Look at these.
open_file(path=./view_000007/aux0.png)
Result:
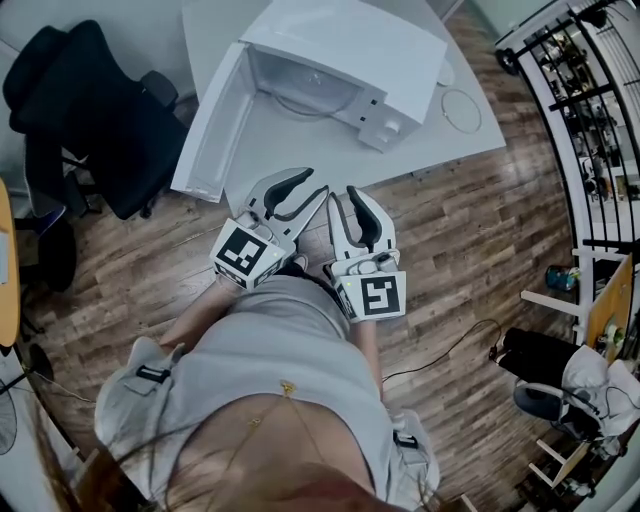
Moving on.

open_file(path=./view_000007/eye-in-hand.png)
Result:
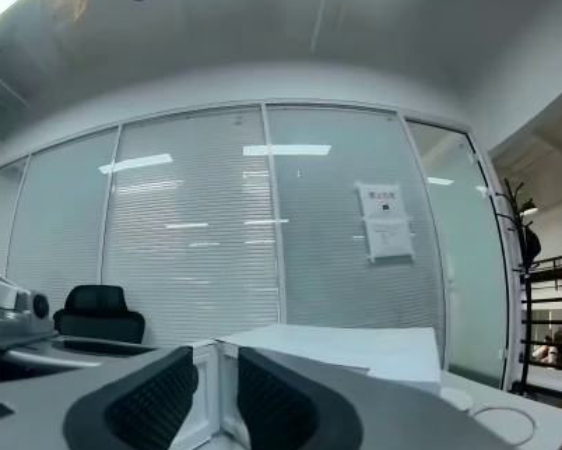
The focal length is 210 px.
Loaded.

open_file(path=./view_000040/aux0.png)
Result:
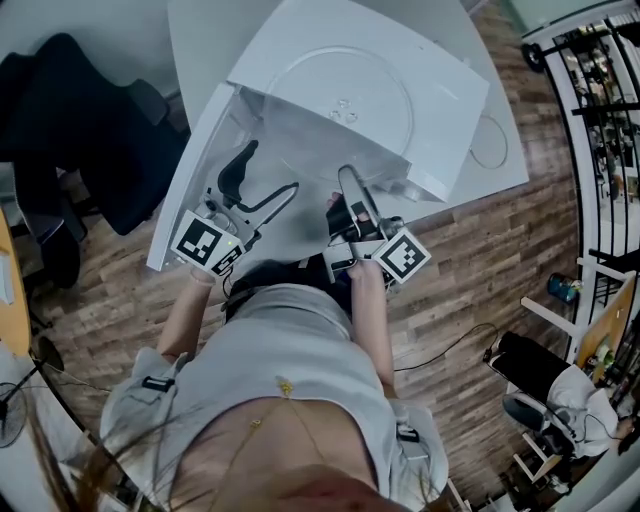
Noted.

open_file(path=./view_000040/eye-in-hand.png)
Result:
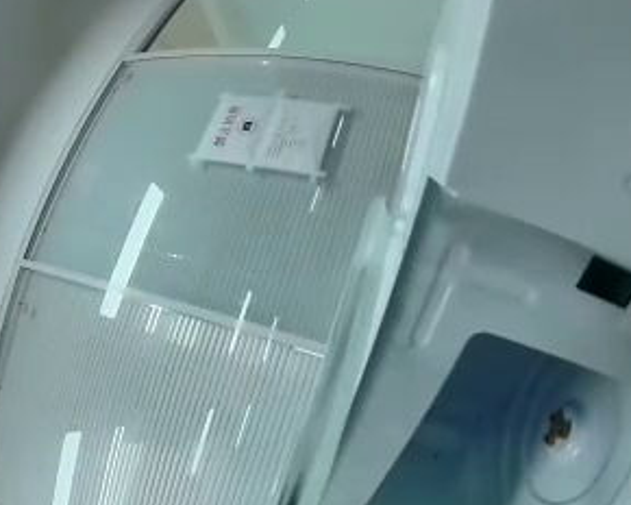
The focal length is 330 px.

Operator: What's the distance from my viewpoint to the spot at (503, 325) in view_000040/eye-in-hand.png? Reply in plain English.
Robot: Approximately 10.4 centimetres.
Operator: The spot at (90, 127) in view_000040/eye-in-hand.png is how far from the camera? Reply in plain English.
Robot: About 133.6 centimetres.
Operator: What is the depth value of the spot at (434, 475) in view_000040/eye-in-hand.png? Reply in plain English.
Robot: It's about 34.5 centimetres away.
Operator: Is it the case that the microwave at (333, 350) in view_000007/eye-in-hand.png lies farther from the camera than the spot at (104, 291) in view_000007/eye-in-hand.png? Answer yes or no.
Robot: no
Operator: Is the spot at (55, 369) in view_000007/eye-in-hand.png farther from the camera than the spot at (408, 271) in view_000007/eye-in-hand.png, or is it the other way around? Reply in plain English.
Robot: The spot at (408, 271) in view_000007/eye-in-hand.png, I'd say.
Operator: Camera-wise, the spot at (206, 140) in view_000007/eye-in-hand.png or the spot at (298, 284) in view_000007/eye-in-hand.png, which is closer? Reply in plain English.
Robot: The spot at (298, 284) in view_000007/eye-in-hand.png is nearer.
